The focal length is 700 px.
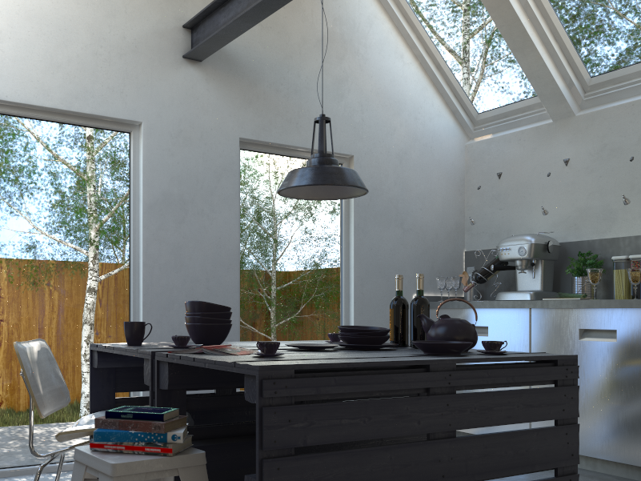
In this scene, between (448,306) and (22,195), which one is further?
(448,306)

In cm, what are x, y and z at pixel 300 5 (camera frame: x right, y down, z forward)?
(-14, -165, 516)

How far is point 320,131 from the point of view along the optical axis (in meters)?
3.36

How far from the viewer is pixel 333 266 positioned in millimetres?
5238

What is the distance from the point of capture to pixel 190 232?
447 cm

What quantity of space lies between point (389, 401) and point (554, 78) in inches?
141

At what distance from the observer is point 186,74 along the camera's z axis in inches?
180

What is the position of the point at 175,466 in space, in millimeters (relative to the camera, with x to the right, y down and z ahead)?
(-455, 701, 2093)

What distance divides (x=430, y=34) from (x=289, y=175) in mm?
2904

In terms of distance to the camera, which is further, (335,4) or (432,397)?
(335,4)

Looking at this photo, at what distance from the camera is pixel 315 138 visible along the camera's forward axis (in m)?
5.14

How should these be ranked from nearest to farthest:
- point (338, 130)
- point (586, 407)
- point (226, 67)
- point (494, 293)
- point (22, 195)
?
point (22, 195)
point (586, 407)
point (226, 67)
point (338, 130)
point (494, 293)

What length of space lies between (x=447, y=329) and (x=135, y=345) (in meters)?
1.39

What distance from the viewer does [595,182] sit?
5.09m

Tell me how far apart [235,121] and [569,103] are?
2.34 m

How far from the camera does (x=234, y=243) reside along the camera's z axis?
4663 millimetres

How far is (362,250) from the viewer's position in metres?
5.31

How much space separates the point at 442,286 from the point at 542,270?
2.38 ft

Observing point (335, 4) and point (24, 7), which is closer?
point (24, 7)

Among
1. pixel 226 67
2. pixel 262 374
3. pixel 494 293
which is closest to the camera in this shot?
pixel 262 374

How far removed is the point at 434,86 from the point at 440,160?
59 centimetres

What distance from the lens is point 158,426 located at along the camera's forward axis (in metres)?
2.10

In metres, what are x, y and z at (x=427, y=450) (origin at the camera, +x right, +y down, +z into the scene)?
(0.36, 0.72, 2.37)
